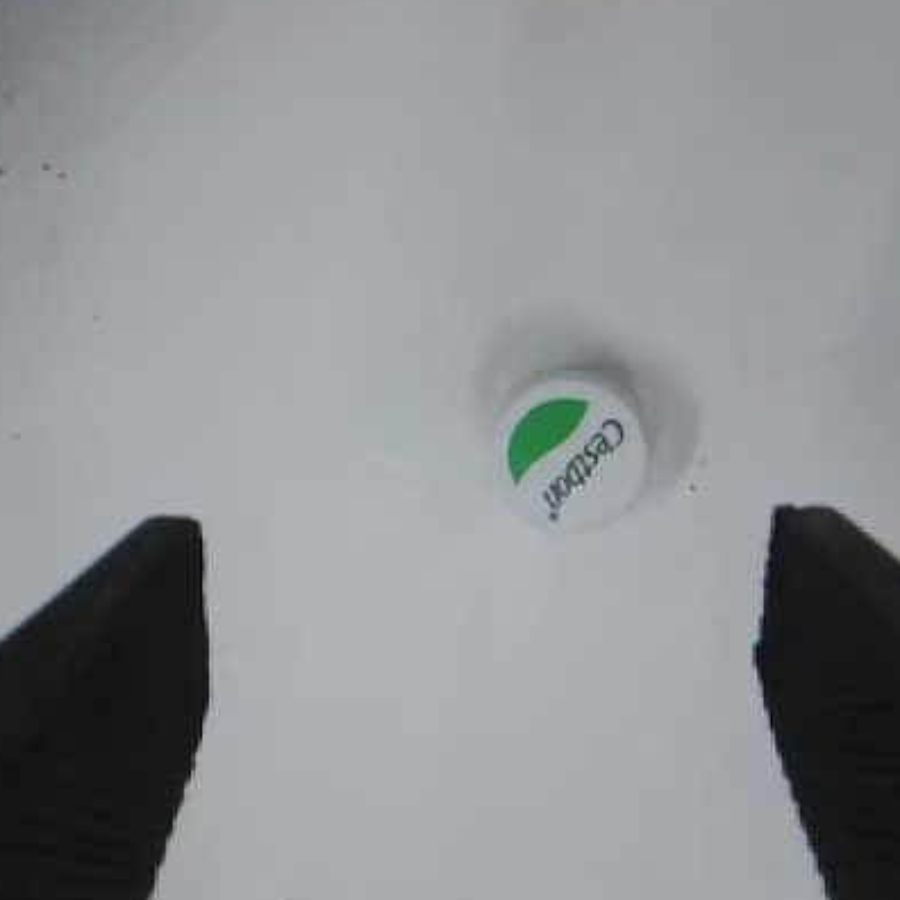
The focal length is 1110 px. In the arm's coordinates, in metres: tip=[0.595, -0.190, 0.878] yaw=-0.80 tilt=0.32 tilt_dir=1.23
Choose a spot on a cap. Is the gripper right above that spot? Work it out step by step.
Cap: at (569, 455)
Going straight down, the gripper lands at: (545, 436)
Offset right in the image ~ 0.004 m
Offset up in the image ~ -0.004 m
Image right, in the arm's axes = (cos(yaw), sin(yaw)) = (cos(-0.80), sin(-0.80)) = (0.697, -0.717)
Image up, in the arm's axes = (-sin(yaw), cos(yaw)) = (0.717, 0.697)
Move = offset right * image right + offset up * image up = 0.004 * (0.697, -0.717) + (-0.004) * (0.717, 0.697) = (0.000, -0.006) m
New position = tip + move = (0.595, -0.190) + (0.000, -0.006) = (0.595, -0.196) m
Length of the move = sqrt(0.000**2 + (-0.006)**2) = 0.006 m
Lined up (within 0.02 m)? 0.006 < 0.02, so yes
